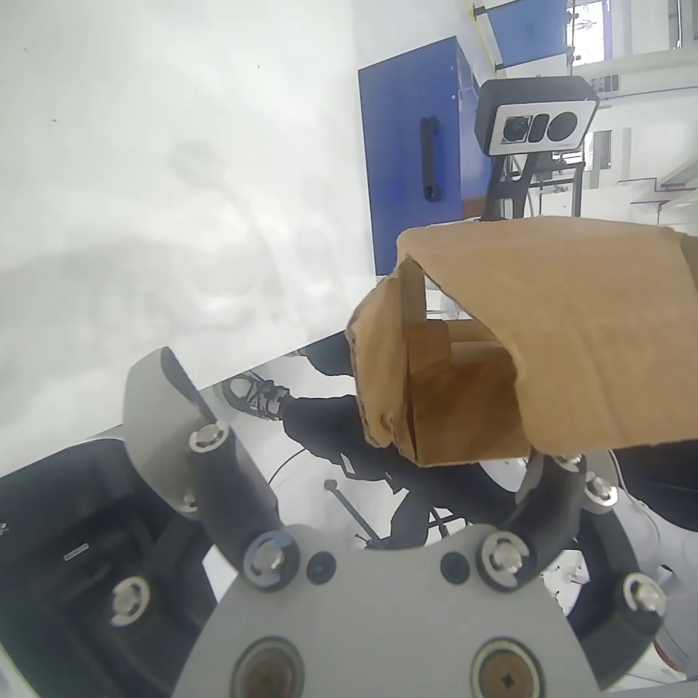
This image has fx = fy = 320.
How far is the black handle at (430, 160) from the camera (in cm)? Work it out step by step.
Real span: about 14.5 cm
Opposite edges: (429, 117), (432, 201)
Apparent span = sqrt((432 - 429)^2 + (201 - 117)^2) = 84 px
Distance from the camera = focal length * real span / apparent span = 320 * 14.5 / 84 = 55.2 cm
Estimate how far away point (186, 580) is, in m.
0.07
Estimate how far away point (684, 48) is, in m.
3.78
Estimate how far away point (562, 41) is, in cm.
371.6
